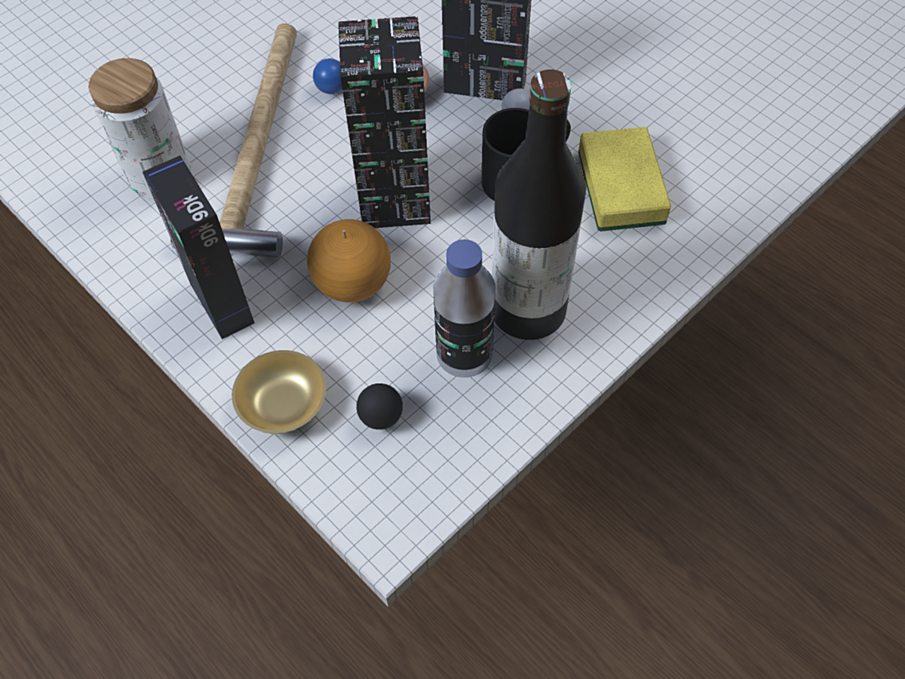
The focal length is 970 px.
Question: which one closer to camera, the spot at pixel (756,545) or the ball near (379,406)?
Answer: the ball near (379,406)

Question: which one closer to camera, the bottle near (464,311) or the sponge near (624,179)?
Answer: the bottle

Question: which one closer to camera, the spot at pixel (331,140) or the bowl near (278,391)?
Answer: the bowl near (278,391)

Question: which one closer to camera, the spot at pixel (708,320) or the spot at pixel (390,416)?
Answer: the spot at pixel (390,416)

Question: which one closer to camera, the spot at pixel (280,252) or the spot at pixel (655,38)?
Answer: the spot at pixel (280,252)

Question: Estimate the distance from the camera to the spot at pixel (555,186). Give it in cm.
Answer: 77.7 cm

